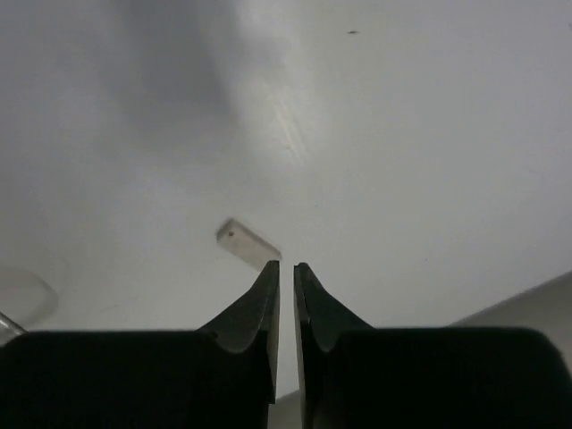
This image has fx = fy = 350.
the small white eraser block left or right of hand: left
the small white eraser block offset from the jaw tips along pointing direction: 8.4 centimetres
